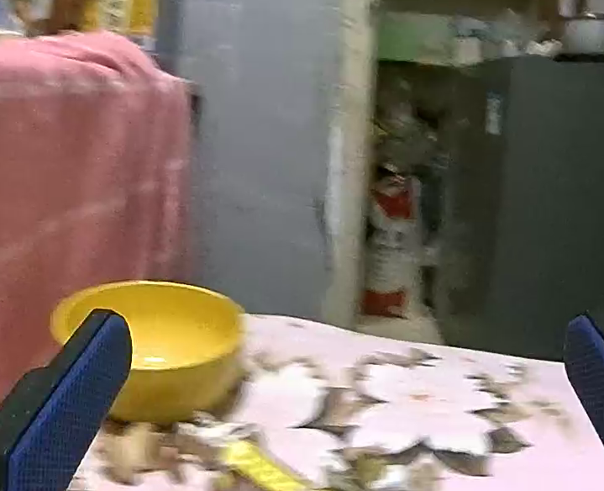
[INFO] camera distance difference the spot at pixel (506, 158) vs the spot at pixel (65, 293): 67.1 centimetres
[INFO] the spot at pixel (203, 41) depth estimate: 71.4 centimetres
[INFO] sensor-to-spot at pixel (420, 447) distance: 31.3 centimetres
